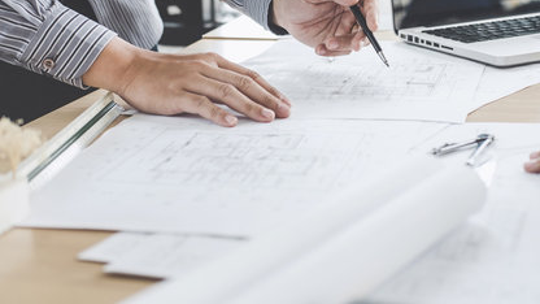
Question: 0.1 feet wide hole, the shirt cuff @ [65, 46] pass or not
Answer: nope

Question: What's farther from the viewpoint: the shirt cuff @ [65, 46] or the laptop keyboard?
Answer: the laptop keyboard

